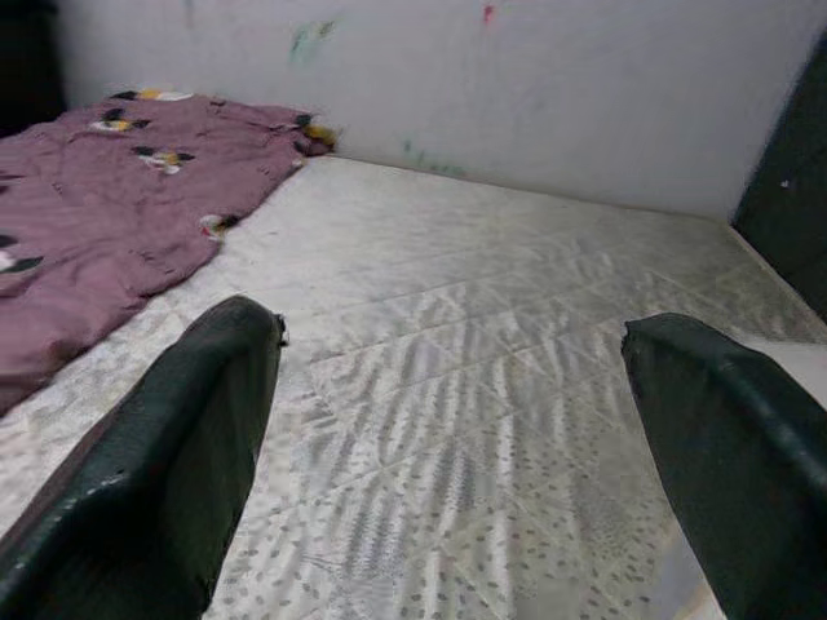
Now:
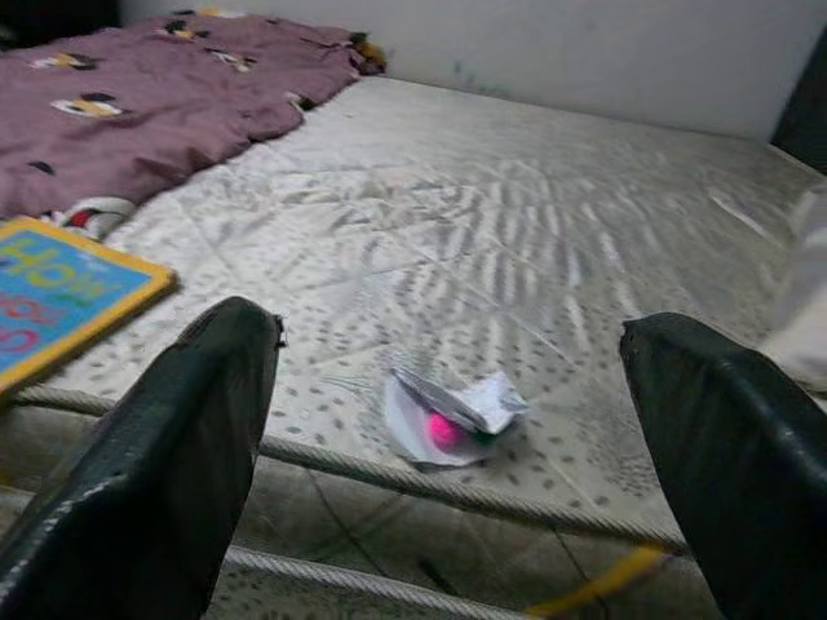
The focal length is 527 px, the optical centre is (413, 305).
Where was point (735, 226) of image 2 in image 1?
hidden
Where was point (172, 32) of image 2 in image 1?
[108, 125]
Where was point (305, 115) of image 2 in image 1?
[226, 236]
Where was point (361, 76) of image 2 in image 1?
[306, 160]
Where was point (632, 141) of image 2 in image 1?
[581, 236]
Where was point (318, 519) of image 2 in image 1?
out of view
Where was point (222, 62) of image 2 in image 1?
[149, 168]
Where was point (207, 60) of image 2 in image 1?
[134, 165]
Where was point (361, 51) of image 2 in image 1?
[306, 133]
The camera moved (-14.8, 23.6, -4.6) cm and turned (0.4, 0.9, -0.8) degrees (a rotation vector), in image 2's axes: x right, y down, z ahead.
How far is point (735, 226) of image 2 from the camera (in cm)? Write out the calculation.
Match in image 1: hidden, so can't triangulate
Depth by eye ~ 79.9 cm
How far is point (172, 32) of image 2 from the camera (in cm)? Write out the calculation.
Match in image 1: (108, 125)
Lens distortion: small
With the camera's turn undone = (108, 125) rotated by (-0.4, -0.9, 0.8) degrees = (100, 123)
Shift in y = 123 - 32 = 91 px
Pixels from centre = 123 - 305 = -182 px
Depth = (focal length * move down - pixels from centre * move ahead) / shift = (527 * 23.6 - (-182) * (-4.6)) / 91 = (12437.2 - 837.2) / 91 = 11600 / 91 = 127.5 cm
